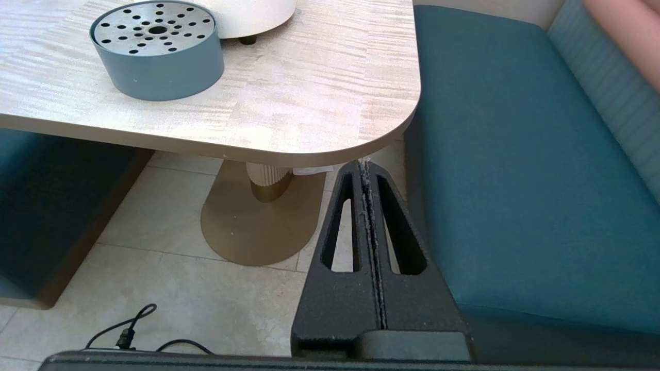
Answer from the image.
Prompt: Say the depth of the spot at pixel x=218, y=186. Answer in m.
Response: About 1.148 meters.

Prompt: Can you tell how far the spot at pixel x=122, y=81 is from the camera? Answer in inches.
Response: About 12.6 inches.

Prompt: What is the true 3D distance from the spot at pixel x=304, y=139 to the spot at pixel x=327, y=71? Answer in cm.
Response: About 12.9 centimeters.

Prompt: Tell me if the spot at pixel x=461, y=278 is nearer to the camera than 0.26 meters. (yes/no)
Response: No.

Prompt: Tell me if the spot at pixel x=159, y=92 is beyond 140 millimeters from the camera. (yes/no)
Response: Yes.

